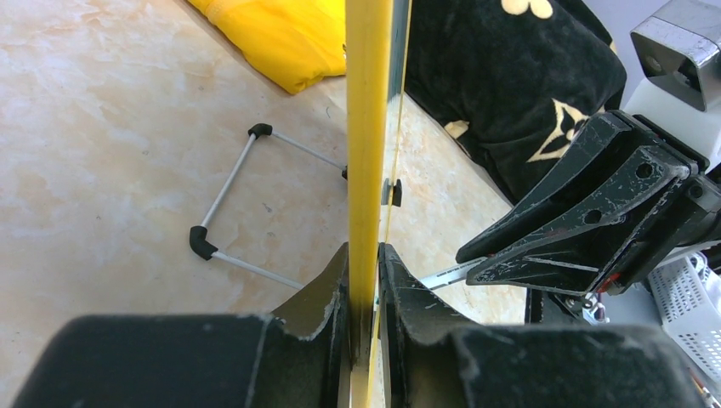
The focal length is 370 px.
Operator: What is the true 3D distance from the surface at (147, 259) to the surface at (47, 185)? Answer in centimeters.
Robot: 7.2 cm or so.
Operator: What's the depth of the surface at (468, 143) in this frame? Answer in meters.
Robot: 0.659 m from the camera.
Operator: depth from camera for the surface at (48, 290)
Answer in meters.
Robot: The surface at (48, 290) sits about 0.192 m away.
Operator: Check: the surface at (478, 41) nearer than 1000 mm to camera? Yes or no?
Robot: yes
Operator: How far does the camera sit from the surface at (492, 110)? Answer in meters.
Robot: Its depth is about 0.615 m.
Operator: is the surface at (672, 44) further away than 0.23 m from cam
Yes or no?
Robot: no
